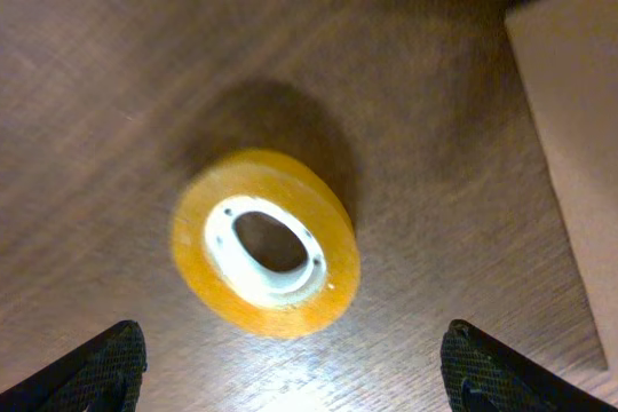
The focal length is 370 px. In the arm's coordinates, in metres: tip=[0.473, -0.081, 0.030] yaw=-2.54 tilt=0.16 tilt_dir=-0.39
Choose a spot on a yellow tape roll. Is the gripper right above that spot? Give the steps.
Yellow tape roll: at (266, 242)
Where the gripper would land: (300, 292)
Gap right in the picture: about -0.013 m
Gap up in the picture: about 0.010 m
Picture right, in the arm's axes = (cos(yaw), sin(yaw)) = (cos(-2.54), sin(-2.54)) = (-0.824, -0.566)
Picture up, in the arm's axes = (-sin(yaw), cos(yaw)) = (0.566, -0.824)
Move = gap right * picture right + gap up * picture up = -0.013 * (-0.824, -0.566) + 0.010 * (0.566, -0.824) = (0.016, -0.001) m
Target = tip + move = (0.473, -0.081) + (0.016, -0.001) = (0.489, -0.082) m
Length of the move = sqrt(0.016^2 + (-0.001)^2) = 0.016 m
Lined up (within 0.02 m)? 0.016 < 0.02, so yes
